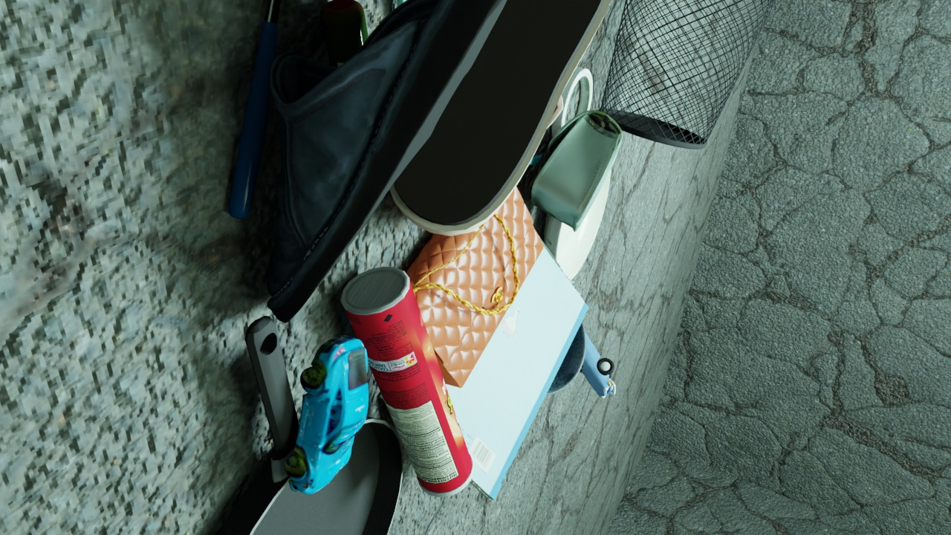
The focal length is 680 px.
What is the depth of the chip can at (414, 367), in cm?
54.0
